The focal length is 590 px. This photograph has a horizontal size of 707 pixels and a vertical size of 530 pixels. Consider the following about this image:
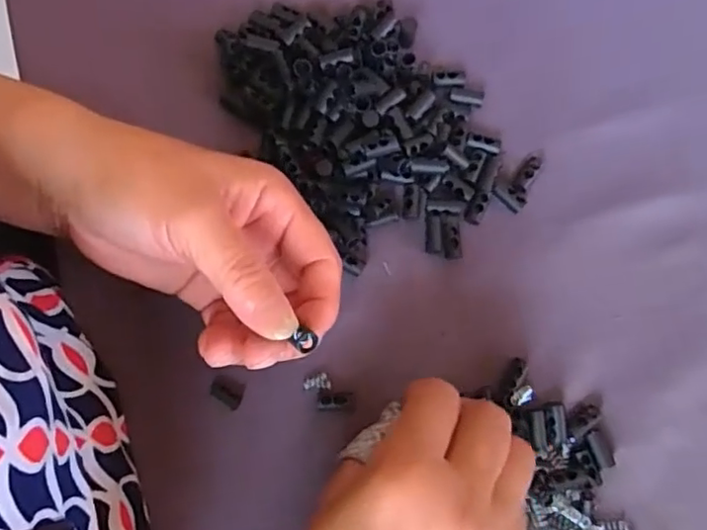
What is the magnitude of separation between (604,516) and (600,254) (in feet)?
0.43

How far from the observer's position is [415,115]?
0.31m

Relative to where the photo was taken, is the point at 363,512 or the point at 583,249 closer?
the point at 363,512

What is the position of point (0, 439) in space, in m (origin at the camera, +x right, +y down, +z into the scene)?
(-0.111, 0.055, 0.185)

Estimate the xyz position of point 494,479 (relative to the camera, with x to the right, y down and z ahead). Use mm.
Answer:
(54, 82, 227)

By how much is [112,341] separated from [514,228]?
22.2 cm

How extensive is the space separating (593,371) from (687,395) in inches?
1.89

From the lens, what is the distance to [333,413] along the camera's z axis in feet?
0.96

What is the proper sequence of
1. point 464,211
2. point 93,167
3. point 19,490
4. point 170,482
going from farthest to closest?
point 464,211, point 170,482, point 93,167, point 19,490

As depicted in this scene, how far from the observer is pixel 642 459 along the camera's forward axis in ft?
0.96

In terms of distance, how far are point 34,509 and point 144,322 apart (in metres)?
0.13

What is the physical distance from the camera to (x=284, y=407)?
0.30 meters

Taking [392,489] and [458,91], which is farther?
[458,91]

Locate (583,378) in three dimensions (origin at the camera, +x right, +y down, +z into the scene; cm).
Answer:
(11.6, 5.7, 29.9)

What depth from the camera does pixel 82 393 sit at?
10.77 inches

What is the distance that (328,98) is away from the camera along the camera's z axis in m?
0.31

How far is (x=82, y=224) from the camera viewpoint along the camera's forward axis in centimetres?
23.9

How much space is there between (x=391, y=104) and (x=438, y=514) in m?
0.20

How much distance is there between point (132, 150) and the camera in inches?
9.20

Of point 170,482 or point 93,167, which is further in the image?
point 170,482

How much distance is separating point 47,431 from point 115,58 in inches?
9.94

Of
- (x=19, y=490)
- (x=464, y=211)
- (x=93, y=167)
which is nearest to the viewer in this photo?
(x=19, y=490)

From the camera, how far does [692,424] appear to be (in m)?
0.30
